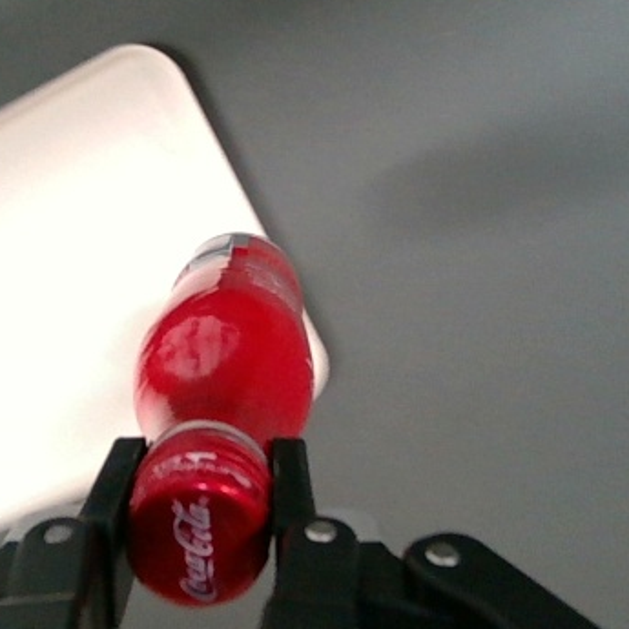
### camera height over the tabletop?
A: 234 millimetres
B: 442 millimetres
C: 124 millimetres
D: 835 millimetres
B

